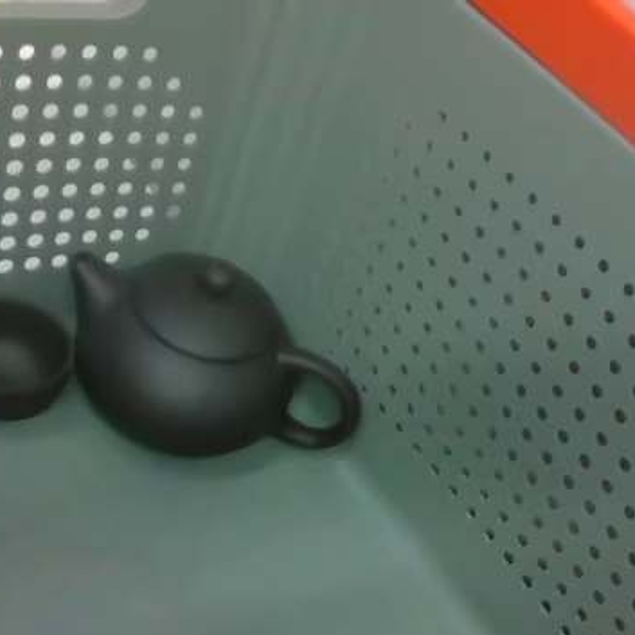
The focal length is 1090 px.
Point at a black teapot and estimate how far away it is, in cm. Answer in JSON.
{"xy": [189, 360], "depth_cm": 36.9}
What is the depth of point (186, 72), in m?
0.35
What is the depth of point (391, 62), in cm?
33.8
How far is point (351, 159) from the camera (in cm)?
36.3
